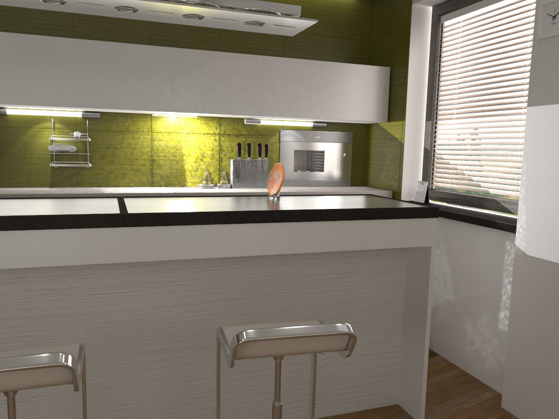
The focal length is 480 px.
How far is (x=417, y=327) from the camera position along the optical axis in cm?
252

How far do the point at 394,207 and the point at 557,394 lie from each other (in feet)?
3.98

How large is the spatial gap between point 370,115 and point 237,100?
3.59ft

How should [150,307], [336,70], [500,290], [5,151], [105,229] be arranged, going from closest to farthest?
[105,229] → [150,307] → [500,290] → [5,151] → [336,70]

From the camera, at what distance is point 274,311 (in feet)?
7.81

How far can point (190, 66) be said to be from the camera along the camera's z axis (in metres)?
3.34

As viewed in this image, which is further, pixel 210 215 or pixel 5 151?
pixel 5 151

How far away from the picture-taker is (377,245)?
2.29 meters

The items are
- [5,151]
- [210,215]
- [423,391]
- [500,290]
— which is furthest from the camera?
[5,151]

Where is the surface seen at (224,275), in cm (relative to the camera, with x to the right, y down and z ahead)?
(-26, 31, 227)

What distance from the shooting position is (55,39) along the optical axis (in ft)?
9.97

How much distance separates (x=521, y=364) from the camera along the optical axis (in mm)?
2558

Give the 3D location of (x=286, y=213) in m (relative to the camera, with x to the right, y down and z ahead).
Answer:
(0.03, 0.02, 2.11)

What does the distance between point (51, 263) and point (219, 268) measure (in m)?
0.73

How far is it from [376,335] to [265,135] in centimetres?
195

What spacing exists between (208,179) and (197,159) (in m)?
0.21

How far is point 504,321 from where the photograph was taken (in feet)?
9.23

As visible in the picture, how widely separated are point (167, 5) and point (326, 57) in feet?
7.18

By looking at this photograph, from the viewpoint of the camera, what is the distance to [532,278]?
2.48 metres

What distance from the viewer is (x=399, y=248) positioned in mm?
2575

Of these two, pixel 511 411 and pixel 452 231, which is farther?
pixel 452 231

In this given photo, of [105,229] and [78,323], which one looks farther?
[78,323]

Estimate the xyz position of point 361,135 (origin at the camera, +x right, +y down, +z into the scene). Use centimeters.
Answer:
(71, -64, 421)
